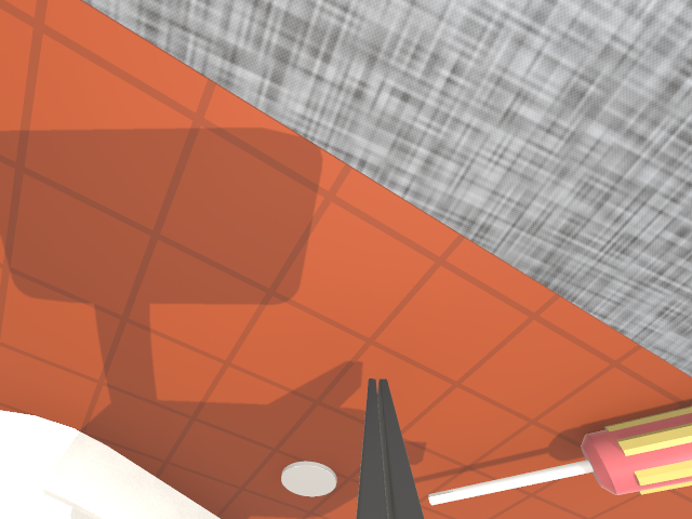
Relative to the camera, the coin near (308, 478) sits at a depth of 151 mm.
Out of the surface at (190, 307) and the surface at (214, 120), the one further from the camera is the surface at (190, 307).
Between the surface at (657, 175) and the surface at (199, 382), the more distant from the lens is the surface at (199, 382).
